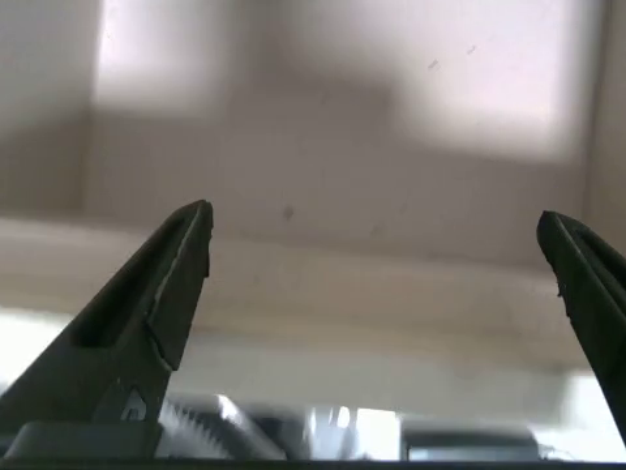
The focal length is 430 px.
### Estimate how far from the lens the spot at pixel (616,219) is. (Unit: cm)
23.0 cm.

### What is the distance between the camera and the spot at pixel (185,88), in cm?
28.0 cm.

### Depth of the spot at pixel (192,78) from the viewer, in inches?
11.0 in.

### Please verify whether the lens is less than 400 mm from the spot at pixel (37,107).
Yes.

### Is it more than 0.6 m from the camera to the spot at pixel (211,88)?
No.

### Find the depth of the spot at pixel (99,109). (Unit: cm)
28.0 cm.

